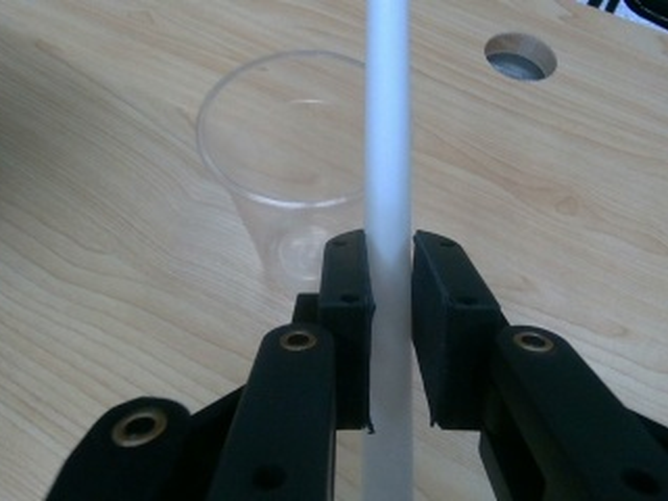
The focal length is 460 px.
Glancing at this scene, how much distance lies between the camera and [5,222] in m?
0.237

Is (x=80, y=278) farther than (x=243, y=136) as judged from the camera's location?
Yes

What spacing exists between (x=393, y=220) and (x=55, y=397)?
0.179 meters

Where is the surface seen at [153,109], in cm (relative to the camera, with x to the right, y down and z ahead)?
(-10.9, -8.5, 27.6)

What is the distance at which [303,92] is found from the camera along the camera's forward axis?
18.3 cm

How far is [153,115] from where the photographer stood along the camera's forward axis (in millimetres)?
274

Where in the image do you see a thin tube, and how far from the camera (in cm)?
(387,157), 9.8 cm

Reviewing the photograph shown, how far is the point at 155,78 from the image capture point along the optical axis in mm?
289

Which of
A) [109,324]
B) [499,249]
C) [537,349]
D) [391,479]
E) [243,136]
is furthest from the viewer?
[499,249]

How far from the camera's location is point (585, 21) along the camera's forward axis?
0.329 m

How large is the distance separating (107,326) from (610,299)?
0.245m

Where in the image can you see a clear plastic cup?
(289, 157)

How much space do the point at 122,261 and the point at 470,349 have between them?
0.652ft

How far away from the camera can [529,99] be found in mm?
289

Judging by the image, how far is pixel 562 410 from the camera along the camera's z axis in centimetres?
5.7

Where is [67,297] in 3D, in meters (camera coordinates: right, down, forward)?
(-0.127, 0.022, 0.218)

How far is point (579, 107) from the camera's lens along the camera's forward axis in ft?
0.939

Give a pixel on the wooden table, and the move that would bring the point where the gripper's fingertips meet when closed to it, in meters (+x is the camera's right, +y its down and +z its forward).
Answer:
(633, 209), offset (0.158, -0.029, 0.138)

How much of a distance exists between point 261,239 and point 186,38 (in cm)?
20.2

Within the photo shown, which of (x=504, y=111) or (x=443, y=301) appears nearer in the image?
(x=443, y=301)
